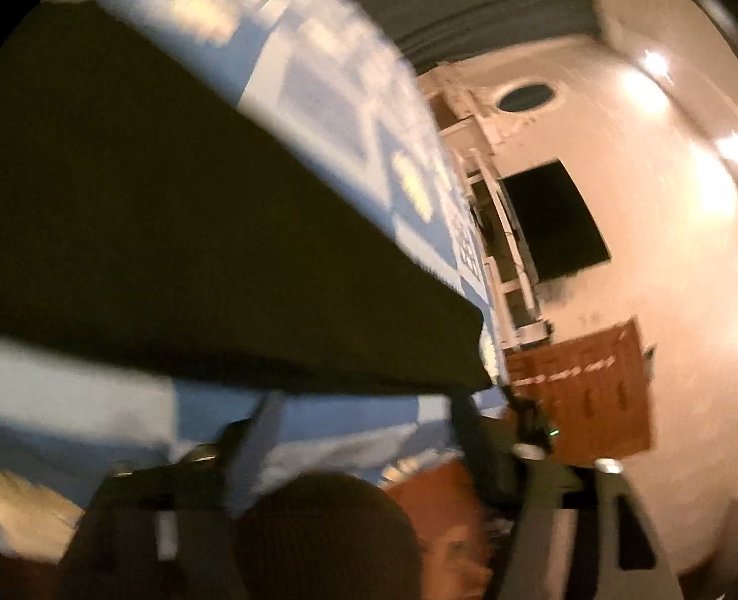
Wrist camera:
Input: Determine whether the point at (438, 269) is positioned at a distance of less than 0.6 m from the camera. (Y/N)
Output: Y
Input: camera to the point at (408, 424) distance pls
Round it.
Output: 0.25 m
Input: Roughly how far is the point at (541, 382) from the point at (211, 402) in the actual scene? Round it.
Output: 1.41 m
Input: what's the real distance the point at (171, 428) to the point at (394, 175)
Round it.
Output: 0.40 m
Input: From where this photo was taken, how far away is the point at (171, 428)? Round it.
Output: 0.09 m
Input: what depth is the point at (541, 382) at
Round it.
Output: 1.18 m
